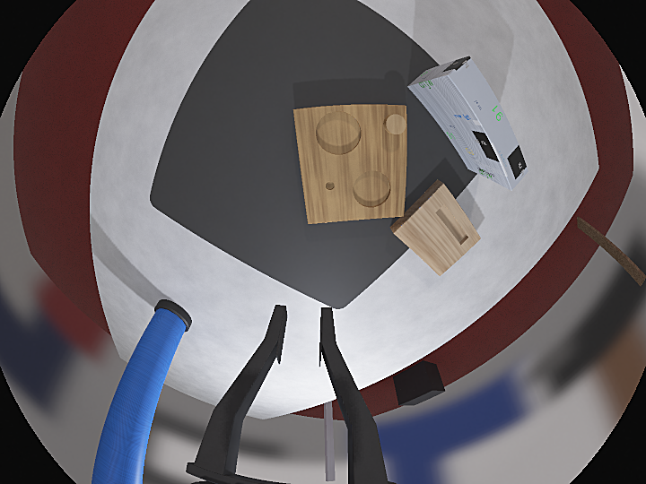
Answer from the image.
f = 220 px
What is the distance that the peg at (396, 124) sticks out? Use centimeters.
1.0
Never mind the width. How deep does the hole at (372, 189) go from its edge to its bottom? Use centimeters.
0.4
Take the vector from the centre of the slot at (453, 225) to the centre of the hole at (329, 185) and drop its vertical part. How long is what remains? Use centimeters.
17.7
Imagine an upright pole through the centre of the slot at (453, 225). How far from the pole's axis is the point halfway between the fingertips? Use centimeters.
19.3
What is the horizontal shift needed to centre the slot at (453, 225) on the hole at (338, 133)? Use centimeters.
19.4
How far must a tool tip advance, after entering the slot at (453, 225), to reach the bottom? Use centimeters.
0.6
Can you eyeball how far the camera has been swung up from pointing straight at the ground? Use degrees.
32
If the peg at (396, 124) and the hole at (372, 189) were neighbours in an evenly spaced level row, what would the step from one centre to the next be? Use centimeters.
7.7
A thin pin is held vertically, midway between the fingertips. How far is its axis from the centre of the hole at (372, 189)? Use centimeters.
7.8
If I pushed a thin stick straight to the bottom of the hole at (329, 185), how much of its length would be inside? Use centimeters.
0.4
